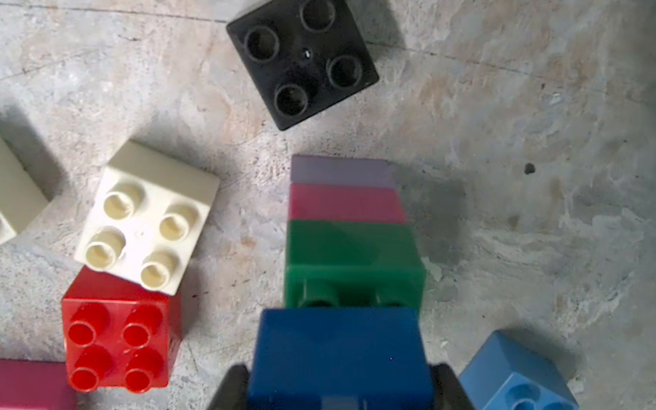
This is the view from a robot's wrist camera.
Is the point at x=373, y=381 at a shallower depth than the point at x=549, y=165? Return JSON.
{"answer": true}
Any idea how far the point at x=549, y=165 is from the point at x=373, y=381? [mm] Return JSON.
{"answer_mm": 111}
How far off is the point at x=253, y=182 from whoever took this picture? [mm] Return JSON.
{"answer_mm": 163}
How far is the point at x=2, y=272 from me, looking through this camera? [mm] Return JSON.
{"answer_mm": 171}
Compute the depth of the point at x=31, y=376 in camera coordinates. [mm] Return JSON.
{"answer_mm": 182}
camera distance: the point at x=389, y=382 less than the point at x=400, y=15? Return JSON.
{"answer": true}
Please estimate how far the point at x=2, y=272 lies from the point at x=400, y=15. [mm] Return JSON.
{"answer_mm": 153}
